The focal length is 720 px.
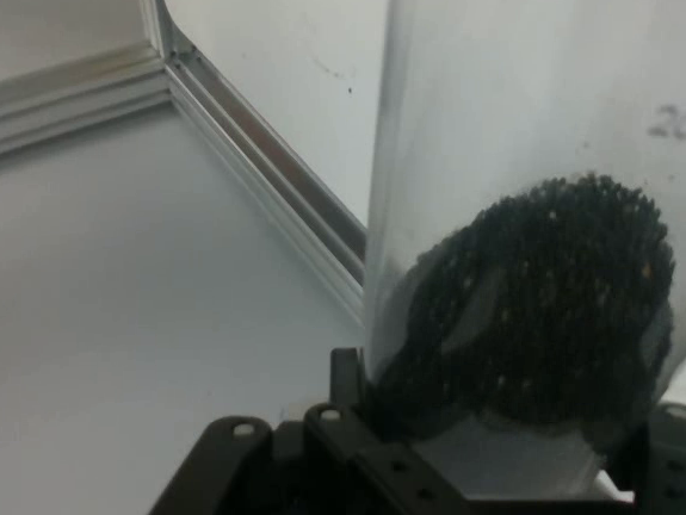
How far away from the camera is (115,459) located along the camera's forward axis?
621 millimetres

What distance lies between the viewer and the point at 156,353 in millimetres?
694

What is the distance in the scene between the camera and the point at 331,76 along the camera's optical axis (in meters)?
0.488

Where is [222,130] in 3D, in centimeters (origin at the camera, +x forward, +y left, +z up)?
(85.0, 14.2, 15.0)

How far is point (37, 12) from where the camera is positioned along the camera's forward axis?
107.8cm

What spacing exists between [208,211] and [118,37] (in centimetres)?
35.5

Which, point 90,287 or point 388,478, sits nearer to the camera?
point 388,478

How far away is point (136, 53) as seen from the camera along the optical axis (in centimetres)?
95.3

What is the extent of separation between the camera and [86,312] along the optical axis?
727 mm

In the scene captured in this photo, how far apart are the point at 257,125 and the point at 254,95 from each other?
0.235 m

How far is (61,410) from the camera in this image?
652 mm

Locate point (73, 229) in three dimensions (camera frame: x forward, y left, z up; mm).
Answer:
(805, 298, 31)

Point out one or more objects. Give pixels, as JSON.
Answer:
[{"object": "jar", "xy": [537, 203]}]

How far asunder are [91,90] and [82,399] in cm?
42.7

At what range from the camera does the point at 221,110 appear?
0.869 metres

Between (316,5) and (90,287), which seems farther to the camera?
(90,287)

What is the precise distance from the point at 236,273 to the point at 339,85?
33.0 centimetres

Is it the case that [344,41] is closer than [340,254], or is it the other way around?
[344,41]
